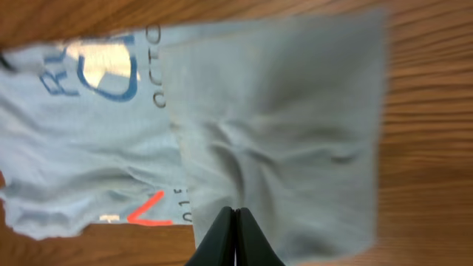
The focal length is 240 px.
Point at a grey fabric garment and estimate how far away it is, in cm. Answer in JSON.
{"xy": [275, 87], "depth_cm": 18.2}
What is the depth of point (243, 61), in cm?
18.4
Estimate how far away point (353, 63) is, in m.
0.165
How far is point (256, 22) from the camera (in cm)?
17.5
